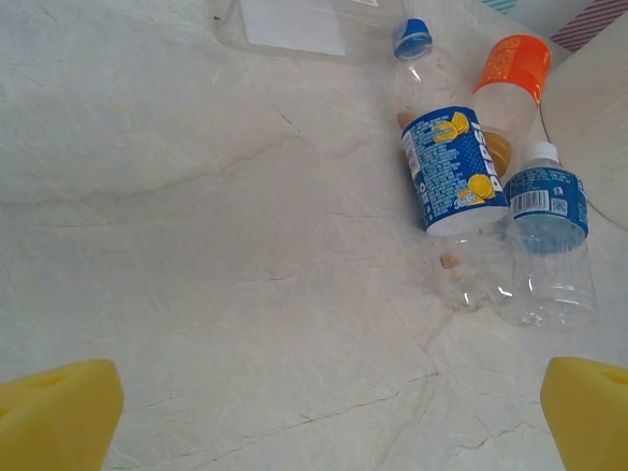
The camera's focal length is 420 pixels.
<question>In the photo, do the fingertips sit to the right or to the left of the blue label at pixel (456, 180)?</question>
<answer>left</answer>
<question>Which sideways direction should the gripper take to line up with the blue-labelled bottle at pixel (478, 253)?</question>
<answer>right</answer>
<question>On screen, is the blue-labelled bottle positioned down or up compared with the blue label?</question>
<answer>down</answer>
